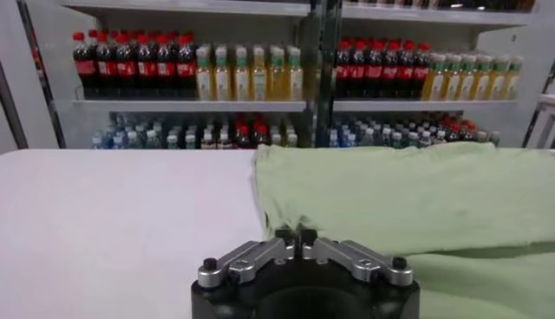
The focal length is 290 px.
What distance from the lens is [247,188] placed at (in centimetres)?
36.2

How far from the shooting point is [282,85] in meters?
1.161

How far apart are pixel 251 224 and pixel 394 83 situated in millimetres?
1131

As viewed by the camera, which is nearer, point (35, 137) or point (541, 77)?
point (541, 77)

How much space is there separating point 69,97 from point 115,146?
233 millimetres

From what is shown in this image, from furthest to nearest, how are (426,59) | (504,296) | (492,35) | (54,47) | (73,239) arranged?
(492,35), (426,59), (54,47), (73,239), (504,296)

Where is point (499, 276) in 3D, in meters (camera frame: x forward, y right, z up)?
(0.228, 0.179, -0.091)

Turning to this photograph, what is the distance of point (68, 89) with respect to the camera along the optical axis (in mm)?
1053

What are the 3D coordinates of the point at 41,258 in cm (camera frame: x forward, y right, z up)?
(24.1, -20.1, -8.0)

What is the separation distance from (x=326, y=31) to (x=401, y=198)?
0.812 meters

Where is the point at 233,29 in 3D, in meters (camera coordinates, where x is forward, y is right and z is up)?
(1.311, -0.202, 0.617)

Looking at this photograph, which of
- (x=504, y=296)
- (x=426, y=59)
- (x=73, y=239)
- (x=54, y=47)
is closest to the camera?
(x=504, y=296)

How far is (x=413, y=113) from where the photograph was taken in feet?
4.923

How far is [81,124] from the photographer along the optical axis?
1.141 m

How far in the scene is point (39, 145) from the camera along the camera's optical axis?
5.596 ft

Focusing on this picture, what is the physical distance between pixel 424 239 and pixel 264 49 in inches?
42.40

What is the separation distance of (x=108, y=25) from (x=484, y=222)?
1.530 metres

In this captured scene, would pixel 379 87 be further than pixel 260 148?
Yes

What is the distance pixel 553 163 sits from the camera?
453 mm

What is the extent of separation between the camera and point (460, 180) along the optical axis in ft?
1.321

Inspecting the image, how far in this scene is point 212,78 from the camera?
1116 millimetres

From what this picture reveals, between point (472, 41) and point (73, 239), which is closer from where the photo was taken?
point (73, 239)

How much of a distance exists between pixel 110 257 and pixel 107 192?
0.389 ft
